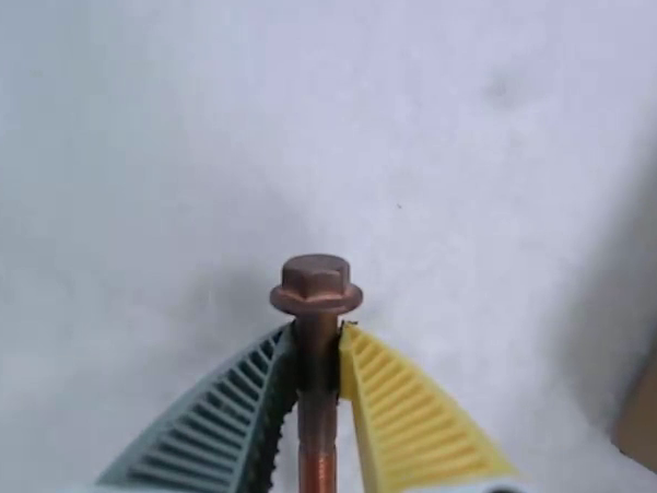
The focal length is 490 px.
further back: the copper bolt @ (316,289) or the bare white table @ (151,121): The bare white table
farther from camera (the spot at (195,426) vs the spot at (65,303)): The spot at (65,303)
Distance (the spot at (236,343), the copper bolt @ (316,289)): 0.04 m
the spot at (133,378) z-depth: 0.14 m
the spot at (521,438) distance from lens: 0.15 m
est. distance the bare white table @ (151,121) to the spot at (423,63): 0.09 m
